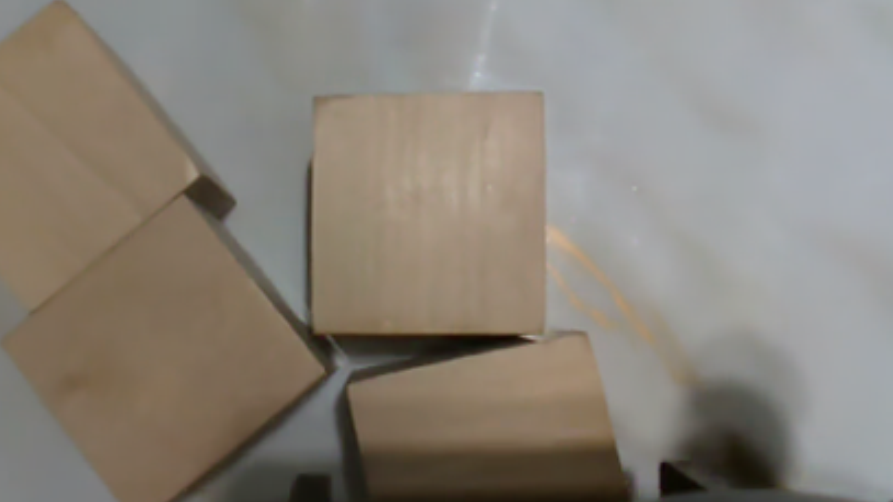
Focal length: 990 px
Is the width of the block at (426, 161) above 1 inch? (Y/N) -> Y
